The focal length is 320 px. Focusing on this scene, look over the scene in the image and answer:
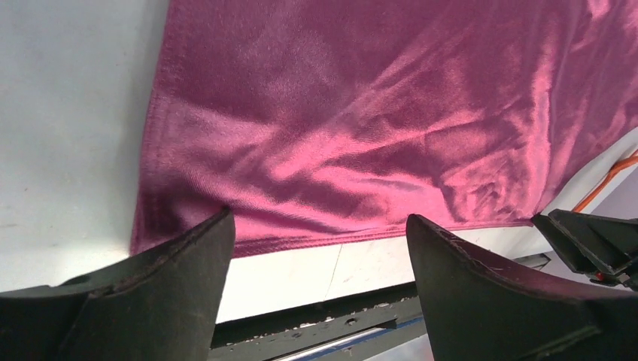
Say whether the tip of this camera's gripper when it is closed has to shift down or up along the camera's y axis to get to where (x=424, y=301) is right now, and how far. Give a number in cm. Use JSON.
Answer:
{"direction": "down", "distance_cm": 2.8}

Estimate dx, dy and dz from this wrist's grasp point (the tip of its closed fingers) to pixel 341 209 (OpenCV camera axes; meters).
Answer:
(0.014, -0.001, 0.046)

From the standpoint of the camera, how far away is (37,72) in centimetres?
8.6

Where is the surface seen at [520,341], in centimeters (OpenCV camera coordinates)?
(4.0, 3.2, 6.4)

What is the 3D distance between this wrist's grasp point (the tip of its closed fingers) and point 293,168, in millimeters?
27

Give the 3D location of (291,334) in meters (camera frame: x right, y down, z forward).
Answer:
(-0.024, 0.125, 0.265)

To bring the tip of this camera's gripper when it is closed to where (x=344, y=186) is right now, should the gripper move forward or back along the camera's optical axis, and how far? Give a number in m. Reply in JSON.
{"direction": "forward", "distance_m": 0.035}

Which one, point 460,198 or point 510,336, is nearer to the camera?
point 510,336

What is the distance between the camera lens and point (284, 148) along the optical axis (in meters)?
0.145

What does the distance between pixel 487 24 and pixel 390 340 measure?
0.392 metres

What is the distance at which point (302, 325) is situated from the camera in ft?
0.873

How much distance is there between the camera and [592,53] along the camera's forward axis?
0.240 m

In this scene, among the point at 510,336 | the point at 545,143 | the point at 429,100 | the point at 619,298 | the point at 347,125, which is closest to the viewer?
the point at 619,298

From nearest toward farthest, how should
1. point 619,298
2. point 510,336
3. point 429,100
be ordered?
1. point 619,298
2. point 510,336
3. point 429,100

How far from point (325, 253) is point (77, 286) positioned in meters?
0.165

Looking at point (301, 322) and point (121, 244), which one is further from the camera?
point (301, 322)

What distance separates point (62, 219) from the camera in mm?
113

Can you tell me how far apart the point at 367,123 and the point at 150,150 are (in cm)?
9.8

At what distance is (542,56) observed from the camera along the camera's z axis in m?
0.204

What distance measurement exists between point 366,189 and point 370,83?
0.229 feet

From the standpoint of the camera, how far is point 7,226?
105 mm

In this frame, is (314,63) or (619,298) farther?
(314,63)

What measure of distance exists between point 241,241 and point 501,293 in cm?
12.7

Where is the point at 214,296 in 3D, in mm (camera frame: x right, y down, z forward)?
(-41, 45, 126)

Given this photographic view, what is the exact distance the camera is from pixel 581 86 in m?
0.263

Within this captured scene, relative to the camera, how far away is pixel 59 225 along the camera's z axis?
0.113m
